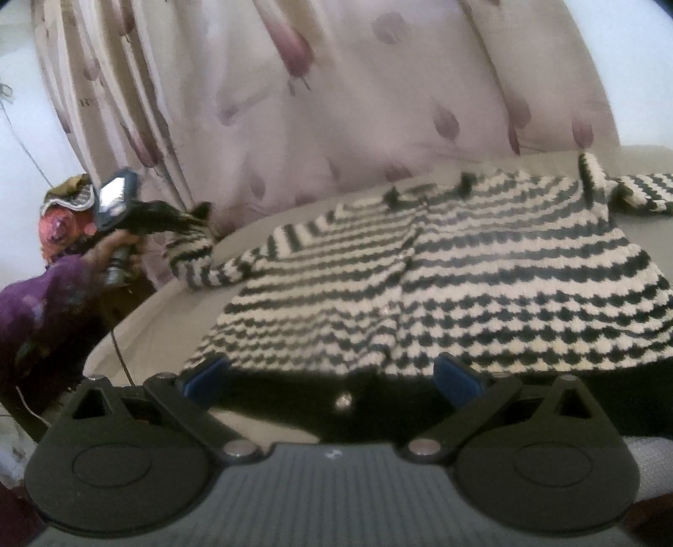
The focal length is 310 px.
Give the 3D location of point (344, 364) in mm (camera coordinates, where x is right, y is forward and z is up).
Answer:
(9, 213, -58)

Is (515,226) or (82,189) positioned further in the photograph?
(82,189)

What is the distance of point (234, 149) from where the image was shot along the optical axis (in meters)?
0.755

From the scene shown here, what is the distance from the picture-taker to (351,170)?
0.664m

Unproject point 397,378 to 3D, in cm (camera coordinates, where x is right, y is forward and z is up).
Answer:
(4.0, 18.1, -5.9)

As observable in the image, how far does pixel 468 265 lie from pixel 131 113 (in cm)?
102.0

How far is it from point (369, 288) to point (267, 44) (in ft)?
2.059

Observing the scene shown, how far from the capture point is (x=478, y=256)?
0.878 ft

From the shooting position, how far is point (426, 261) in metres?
0.289

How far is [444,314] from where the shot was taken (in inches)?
8.65

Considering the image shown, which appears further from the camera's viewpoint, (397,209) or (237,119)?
(237,119)

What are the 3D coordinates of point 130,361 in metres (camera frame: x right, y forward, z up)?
(-0.292, 0.375, -0.117)

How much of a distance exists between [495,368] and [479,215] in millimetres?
232

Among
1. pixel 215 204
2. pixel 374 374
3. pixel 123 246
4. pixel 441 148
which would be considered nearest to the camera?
pixel 374 374

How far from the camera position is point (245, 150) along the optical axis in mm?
750

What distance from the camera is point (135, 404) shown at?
0.073m

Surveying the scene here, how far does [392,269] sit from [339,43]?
19.96 inches

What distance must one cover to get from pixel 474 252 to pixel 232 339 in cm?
25.6

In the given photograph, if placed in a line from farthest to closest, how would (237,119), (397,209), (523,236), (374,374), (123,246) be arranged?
(237,119) → (397,209) → (123,246) → (523,236) → (374,374)

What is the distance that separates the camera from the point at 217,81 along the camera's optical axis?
2.173 feet

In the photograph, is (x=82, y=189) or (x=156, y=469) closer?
(x=156, y=469)

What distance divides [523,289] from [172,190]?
0.932 metres

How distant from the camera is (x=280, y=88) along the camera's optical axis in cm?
61.6
